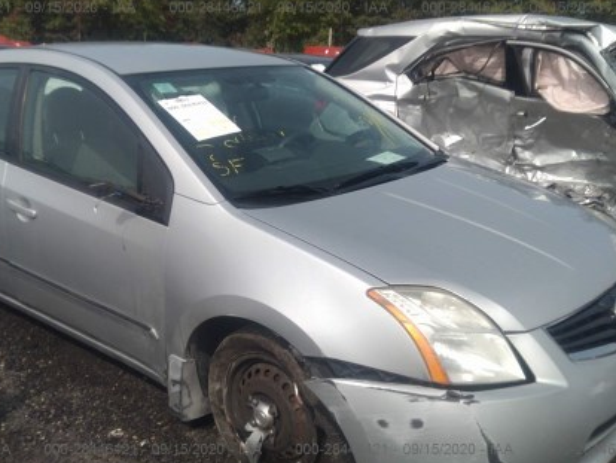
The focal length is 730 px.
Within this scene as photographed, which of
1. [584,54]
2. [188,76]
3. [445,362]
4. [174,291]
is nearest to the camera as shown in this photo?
[445,362]

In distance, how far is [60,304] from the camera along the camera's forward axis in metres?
3.48

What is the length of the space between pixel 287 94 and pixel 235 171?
854 mm

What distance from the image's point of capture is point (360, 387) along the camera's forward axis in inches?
92.8

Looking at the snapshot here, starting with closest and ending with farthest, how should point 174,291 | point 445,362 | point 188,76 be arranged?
point 445,362 → point 174,291 → point 188,76

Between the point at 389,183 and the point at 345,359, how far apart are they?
1.09 m

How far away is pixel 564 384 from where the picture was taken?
236cm

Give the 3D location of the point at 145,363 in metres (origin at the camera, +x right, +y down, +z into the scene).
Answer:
(-0.72, 0.58, 3.15)

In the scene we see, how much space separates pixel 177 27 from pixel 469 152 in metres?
35.6

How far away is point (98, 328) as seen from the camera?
3315 millimetres

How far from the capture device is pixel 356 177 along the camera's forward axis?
3.24 metres

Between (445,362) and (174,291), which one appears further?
(174,291)

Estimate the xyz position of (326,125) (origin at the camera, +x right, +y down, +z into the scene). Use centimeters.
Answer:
(9, -52, 366)

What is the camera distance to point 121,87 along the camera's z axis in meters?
3.24

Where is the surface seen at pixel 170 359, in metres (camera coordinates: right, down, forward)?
(-0.57, 0.53, 2.97)

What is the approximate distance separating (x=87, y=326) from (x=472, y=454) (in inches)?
76.0

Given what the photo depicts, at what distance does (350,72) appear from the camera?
22.9 feet

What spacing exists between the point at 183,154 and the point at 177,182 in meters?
0.13

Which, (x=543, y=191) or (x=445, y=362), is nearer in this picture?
(x=445, y=362)

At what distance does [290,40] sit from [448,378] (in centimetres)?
3510

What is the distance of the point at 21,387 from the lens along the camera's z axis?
3.61 meters

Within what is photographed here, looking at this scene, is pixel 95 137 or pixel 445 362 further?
pixel 95 137

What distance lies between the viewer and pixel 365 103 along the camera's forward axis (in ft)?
13.4
